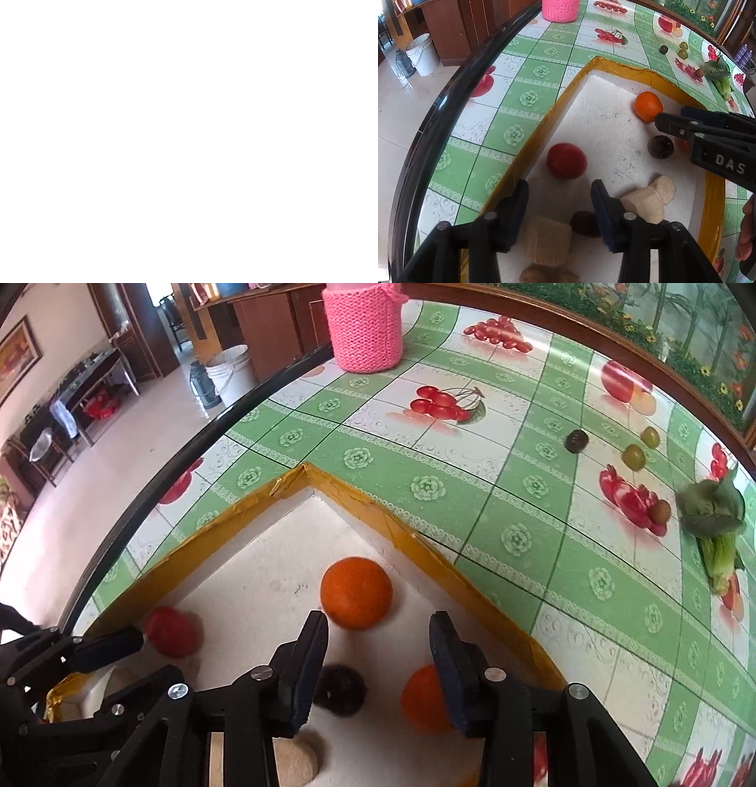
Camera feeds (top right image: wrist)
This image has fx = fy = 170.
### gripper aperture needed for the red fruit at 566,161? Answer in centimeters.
roughly 3.2 cm

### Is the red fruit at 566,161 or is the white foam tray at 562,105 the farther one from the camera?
the white foam tray

